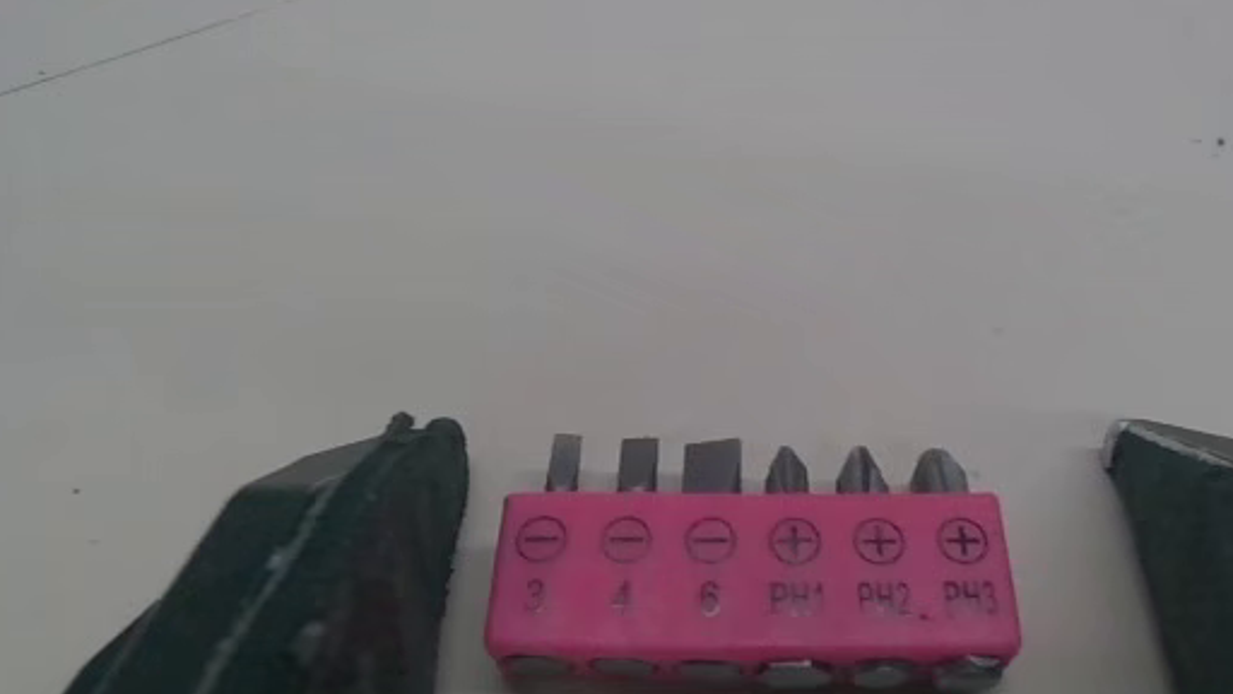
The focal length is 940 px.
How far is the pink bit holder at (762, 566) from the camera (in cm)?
8.8
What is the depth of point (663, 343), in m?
0.118
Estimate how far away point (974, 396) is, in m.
0.113
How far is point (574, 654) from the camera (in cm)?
8.4
